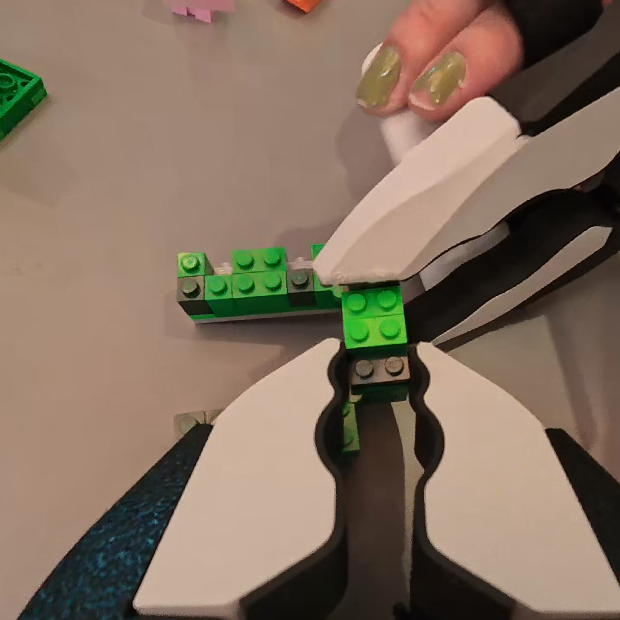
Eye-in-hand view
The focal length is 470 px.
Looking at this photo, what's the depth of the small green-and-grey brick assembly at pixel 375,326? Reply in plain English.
The camera depth at the small green-and-grey brick assembly at pixel 375,326 is 4.8 inches.
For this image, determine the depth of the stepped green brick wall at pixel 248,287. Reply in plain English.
The stepped green brick wall at pixel 248,287 sits 5.7 inches from the camera.
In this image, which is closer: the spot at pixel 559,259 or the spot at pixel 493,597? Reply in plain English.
Weighing the spot at pixel 559,259 against the spot at pixel 493,597 for camera distance, the nearer is the spot at pixel 493,597.
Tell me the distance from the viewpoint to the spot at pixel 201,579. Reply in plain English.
From the look of it, the spot at pixel 201,579 is 2.5 inches from the camera.
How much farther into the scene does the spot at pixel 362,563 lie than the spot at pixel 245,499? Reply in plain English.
With the spot at pixel 245,499 set to zero depth, the spot at pixel 362,563 sits at 2.0 inches.
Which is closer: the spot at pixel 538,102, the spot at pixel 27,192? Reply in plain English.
Between the spot at pixel 538,102 and the spot at pixel 27,192, the one that comes first in depth is the spot at pixel 538,102.
